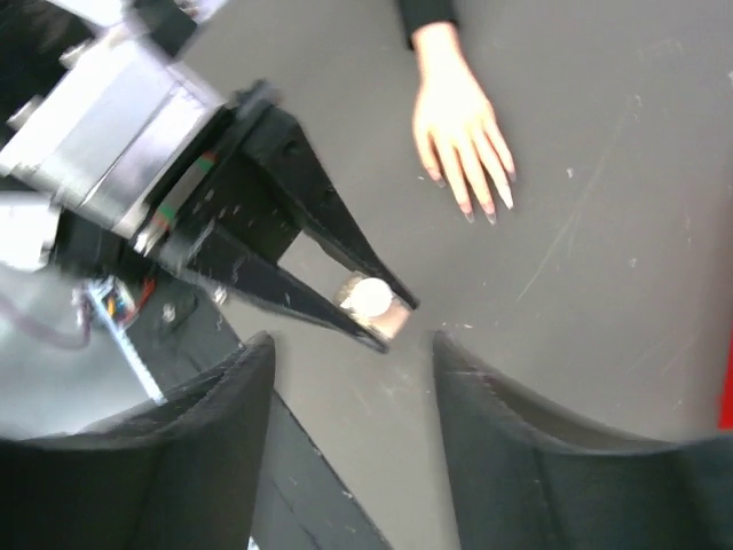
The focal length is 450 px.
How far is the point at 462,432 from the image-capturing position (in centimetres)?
9.1

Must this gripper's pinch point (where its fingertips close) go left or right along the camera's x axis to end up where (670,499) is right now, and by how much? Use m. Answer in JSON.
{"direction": "right", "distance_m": 0.028}

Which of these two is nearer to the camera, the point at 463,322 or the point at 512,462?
the point at 512,462

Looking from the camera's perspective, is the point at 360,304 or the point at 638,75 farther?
the point at 638,75

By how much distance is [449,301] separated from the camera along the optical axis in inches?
19.03

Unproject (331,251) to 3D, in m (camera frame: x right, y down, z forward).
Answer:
(-0.017, -0.013, 0.216)

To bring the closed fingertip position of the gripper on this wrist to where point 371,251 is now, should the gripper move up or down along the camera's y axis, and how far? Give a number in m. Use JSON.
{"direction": "up", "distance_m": 0.033}

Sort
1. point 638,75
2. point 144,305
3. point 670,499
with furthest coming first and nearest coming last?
1. point 144,305
2. point 638,75
3. point 670,499

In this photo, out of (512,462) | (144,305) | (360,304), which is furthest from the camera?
(144,305)

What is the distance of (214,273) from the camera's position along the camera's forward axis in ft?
0.553

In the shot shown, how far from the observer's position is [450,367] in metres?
0.115

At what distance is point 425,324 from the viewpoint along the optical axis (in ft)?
1.590

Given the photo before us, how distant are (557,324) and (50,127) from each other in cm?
44.9

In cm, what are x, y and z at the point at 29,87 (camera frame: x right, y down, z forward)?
(-12.4, -7.0, 16.3)

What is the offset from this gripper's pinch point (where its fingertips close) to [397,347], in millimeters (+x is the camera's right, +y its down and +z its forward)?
(38, 54, 338)

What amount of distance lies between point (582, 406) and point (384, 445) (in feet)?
0.661

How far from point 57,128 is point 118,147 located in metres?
0.013

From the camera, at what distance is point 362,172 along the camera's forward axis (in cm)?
53.7

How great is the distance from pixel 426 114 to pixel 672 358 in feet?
1.151

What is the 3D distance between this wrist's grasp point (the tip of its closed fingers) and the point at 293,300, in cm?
5.8

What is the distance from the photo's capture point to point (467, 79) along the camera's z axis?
487mm

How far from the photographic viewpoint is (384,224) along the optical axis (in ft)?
1.700

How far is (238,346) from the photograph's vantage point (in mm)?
528

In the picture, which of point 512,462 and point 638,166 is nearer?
point 512,462

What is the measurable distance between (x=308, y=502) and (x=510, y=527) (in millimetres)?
462

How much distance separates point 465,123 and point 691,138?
0.232 metres

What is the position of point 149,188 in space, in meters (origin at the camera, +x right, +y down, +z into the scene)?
(-0.057, -0.024, 0.117)
